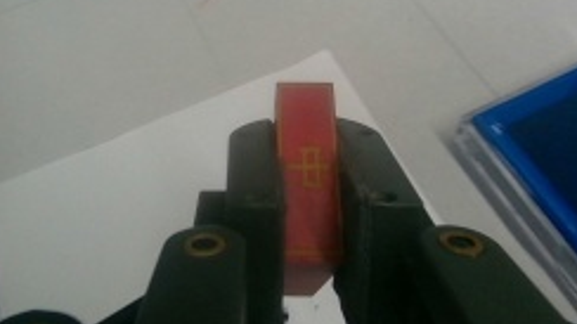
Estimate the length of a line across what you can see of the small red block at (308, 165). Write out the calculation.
True size ≈ 3.9 cm
Opposite edges: (303, 84), (316, 292)
Apparent size = √((316 - 303)² + (292 - 84)²) = 208 px
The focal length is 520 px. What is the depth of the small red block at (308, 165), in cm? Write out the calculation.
Distance = focal length · true size / apparent size = 520 · 3.9 / 208 = 9.8 cm
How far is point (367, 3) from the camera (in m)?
0.228
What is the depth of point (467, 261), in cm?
6.7
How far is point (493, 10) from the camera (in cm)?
22.0
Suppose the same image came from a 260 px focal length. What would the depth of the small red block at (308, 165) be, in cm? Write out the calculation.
Distance = focal length · true size / apparent size = 260 · 3.9 / 208 = 4.9 cm
